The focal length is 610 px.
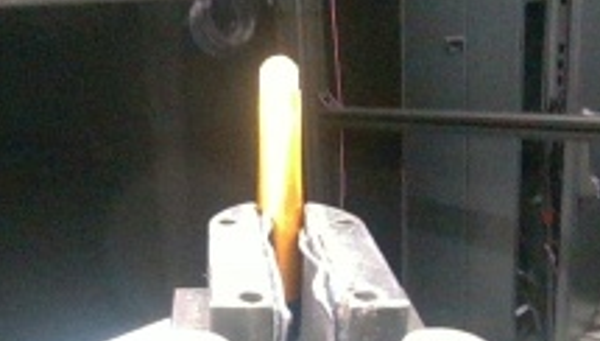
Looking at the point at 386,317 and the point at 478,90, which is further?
the point at 478,90

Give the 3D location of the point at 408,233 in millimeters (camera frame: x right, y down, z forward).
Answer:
(282, 169, 1644)

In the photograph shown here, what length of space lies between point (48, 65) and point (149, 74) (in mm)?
212

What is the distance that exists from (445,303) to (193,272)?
2.252ft

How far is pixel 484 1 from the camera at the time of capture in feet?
4.575

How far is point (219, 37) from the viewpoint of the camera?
1.339m

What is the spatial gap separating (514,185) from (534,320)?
411 millimetres

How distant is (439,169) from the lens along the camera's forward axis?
1560 millimetres

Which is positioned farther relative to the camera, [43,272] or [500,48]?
[500,48]

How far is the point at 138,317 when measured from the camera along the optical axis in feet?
4.245

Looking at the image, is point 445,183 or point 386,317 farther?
point 445,183

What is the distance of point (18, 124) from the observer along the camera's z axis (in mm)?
1086

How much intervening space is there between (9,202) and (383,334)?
3.799 ft

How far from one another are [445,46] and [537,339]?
80.6cm

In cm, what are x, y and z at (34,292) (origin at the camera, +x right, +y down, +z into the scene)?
(-52.8, 24.1, 114.2)

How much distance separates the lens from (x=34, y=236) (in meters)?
1.130

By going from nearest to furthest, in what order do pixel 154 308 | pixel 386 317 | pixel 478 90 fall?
pixel 386 317, pixel 154 308, pixel 478 90

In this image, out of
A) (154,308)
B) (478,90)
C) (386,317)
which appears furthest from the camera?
(478,90)

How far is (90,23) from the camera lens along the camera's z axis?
1.157 m

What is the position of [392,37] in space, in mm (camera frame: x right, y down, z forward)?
(202, -296, 1435)

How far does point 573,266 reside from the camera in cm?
155.3

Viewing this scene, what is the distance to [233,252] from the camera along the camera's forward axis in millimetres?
86

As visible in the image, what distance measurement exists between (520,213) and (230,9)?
837mm
